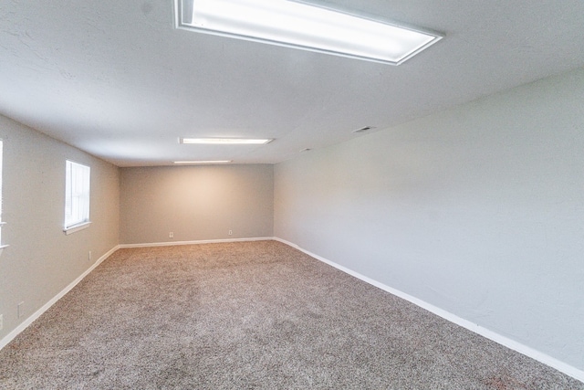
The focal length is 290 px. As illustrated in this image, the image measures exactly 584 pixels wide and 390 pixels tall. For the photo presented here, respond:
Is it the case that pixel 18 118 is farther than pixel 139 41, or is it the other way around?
pixel 18 118

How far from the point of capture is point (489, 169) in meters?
2.57

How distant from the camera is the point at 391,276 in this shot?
3.74 metres

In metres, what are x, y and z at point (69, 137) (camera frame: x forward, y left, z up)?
(3.47, 2.70, 0.70)

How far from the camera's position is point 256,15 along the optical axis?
4.40 ft

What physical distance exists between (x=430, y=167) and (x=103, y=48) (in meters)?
3.05

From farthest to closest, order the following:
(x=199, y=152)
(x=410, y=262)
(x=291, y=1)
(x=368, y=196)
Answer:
(x=199, y=152)
(x=368, y=196)
(x=410, y=262)
(x=291, y=1)

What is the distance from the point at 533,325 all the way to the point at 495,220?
0.85 metres

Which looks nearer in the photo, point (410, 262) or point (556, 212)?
point (556, 212)

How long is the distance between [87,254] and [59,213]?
4.45 ft

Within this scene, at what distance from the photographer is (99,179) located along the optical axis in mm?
5418

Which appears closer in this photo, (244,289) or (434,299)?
(434,299)

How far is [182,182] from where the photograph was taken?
7301mm

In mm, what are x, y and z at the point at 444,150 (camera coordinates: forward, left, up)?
(2986, -1600, 468)

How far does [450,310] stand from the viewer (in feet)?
9.64

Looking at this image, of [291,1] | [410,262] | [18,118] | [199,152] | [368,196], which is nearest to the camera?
[291,1]

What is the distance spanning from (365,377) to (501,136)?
2.27 meters

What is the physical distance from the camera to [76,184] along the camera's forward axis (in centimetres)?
443

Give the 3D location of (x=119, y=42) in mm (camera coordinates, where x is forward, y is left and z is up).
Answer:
(1454, 881, 777)

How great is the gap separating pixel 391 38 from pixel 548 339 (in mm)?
2476

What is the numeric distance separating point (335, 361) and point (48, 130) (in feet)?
12.1

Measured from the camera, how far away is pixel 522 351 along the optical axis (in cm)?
231

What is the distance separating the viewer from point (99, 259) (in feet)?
17.8
